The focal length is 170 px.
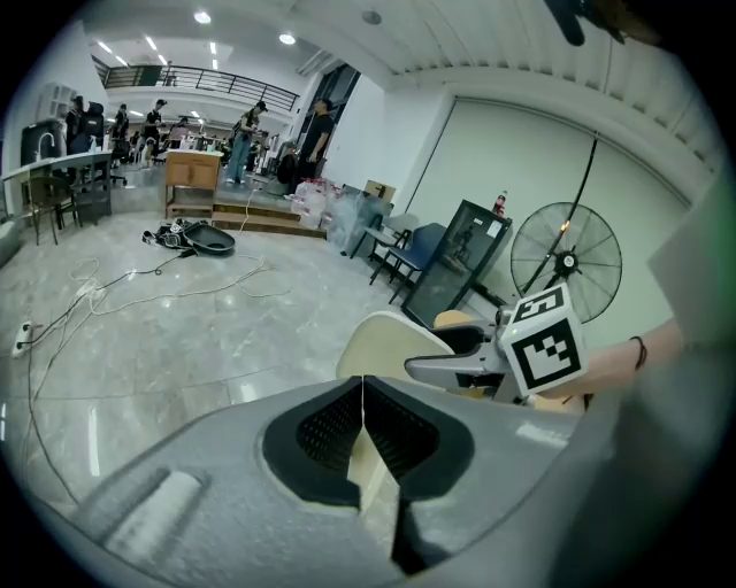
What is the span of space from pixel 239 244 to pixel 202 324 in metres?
1.03

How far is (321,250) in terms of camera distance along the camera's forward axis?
2.01 meters

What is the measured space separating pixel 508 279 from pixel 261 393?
83.69 inches

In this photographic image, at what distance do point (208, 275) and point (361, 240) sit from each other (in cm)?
161.4

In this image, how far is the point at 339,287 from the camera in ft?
4.90

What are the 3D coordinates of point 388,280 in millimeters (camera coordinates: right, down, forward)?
(306, -124, 2048)

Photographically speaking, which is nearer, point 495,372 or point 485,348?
point 495,372

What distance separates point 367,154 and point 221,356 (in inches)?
122.66

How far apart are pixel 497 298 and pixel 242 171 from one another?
14.507 feet

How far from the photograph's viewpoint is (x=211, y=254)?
1125 mm

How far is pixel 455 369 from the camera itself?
0.514 feet

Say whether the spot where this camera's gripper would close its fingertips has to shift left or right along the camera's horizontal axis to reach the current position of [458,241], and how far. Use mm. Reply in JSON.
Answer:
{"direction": "right", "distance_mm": 691}

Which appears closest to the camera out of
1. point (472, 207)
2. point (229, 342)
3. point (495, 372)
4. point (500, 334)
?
point (495, 372)

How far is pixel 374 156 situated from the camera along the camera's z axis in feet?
7.47

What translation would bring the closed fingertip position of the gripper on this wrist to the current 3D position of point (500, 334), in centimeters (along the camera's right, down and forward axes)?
(13.8, -0.7, 4.2)

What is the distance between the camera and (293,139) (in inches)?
193.60

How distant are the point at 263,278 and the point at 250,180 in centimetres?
355.4

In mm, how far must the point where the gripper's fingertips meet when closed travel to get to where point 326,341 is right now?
905

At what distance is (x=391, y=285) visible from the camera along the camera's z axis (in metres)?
1.96

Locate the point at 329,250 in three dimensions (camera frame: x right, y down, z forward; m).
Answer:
(-0.407, -0.499, 2.097)

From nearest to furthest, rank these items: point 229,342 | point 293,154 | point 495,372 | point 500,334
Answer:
point 495,372
point 500,334
point 229,342
point 293,154

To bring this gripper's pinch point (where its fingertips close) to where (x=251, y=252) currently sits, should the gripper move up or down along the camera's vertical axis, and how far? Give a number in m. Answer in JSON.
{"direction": "up", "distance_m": 0.406}

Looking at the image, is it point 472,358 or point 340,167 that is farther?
point 340,167

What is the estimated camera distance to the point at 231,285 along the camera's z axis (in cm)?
98.2

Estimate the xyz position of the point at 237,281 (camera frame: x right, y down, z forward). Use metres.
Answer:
(-0.848, -0.063, 1.034)

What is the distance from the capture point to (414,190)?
2.12 m

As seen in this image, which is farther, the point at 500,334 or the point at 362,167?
the point at 362,167
